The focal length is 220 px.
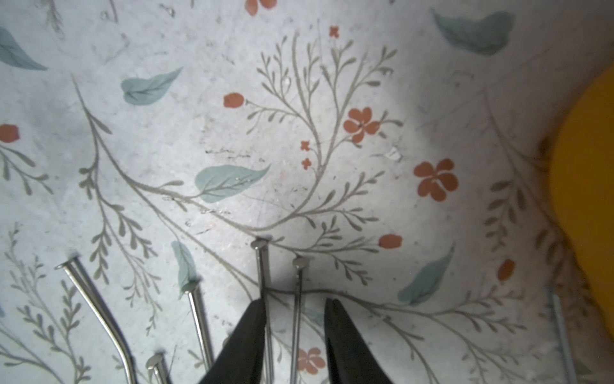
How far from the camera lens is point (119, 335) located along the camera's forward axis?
0.107 metres

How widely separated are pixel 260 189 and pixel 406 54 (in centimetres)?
7.2

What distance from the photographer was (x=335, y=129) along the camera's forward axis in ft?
0.273

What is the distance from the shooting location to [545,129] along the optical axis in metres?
0.079

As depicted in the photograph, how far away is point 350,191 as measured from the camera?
0.087 meters

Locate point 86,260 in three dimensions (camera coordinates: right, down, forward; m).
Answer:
(-0.099, 0.032, 0.100)

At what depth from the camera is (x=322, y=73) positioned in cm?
8.0

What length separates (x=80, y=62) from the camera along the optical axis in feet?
0.277

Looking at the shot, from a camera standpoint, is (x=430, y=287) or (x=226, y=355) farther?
(x=430, y=287)

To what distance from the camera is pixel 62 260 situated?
10.1cm

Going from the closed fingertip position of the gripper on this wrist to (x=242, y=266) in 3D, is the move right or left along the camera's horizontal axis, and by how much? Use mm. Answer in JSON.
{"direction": "left", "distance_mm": 25}

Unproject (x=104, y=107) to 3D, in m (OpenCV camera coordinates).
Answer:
(-0.078, -0.030, 0.087)

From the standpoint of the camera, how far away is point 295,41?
79 mm

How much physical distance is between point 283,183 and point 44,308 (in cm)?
13.4

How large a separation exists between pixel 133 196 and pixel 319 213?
80mm

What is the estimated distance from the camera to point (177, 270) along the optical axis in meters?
0.098

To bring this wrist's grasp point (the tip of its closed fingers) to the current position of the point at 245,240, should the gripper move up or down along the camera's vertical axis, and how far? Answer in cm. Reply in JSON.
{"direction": "up", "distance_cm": 2.9}

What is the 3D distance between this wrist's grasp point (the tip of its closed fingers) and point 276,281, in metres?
0.016

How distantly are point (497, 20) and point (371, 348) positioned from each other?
0.131 m

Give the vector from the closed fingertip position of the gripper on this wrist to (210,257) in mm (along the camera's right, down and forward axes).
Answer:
(-40, -22, 1)

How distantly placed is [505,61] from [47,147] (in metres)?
0.183

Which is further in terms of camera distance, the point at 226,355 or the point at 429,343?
the point at 429,343

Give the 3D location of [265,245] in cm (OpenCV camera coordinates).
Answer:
(-1.4, 2.3, 9.3)

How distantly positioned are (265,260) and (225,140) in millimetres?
51
